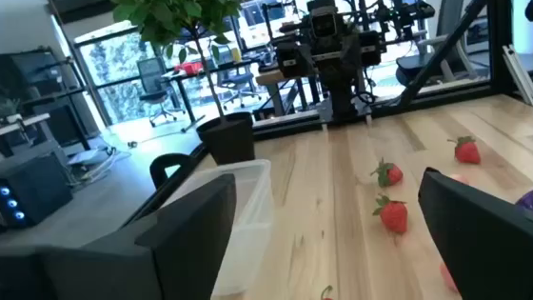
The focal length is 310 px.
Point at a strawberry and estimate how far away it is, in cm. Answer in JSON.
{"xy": [392, 210], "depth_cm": 35.8}
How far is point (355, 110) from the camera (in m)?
0.747
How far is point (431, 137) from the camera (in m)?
0.572
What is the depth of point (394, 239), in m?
0.350
